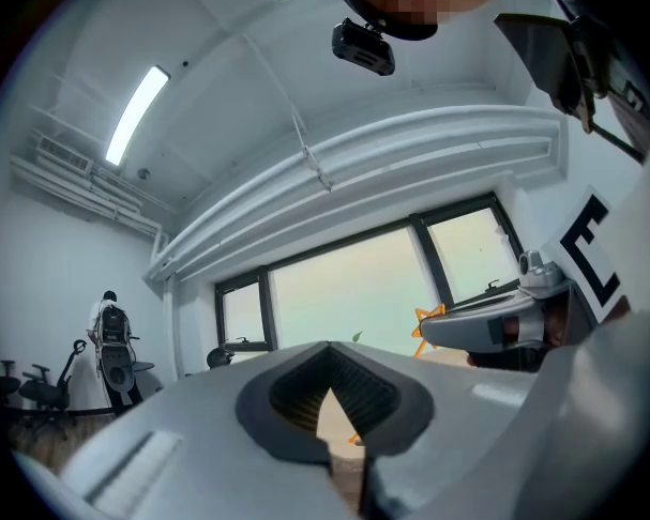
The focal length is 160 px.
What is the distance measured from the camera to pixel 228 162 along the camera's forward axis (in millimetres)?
1771

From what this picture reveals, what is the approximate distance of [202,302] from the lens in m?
1.738

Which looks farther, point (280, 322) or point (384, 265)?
point (280, 322)

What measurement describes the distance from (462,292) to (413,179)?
3.244 ft

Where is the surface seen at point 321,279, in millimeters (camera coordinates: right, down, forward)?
(-31, 192, 1546)

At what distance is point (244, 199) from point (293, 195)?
348 mm

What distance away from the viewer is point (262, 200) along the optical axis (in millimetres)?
1136

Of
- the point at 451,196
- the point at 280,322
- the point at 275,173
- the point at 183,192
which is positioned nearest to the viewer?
the point at 275,173

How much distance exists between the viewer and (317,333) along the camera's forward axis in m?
1.448

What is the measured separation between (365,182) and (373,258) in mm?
648

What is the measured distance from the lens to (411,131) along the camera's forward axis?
0.721 m

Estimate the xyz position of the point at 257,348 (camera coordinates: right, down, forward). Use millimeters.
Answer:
(-733, 960, 1554)

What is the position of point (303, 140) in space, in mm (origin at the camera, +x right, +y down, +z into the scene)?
(-231, -1283, 1496)

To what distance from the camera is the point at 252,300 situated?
1.754 metres

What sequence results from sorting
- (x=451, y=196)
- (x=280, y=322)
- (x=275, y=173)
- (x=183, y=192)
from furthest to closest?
1. (x=183, y=192)
2. (x=280, y=322)
3. (x=451, y=196)
4. (x=275, y=173)

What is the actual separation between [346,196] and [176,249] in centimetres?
177.1

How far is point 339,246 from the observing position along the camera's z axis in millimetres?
1520

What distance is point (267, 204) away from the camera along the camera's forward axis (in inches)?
45.29

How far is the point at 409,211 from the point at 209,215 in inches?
63.82

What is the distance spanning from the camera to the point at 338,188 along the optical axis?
1165 mm

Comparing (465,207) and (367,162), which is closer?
(367,162)

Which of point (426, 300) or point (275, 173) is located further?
point (426, 300)

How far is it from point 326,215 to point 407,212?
2.253 ft
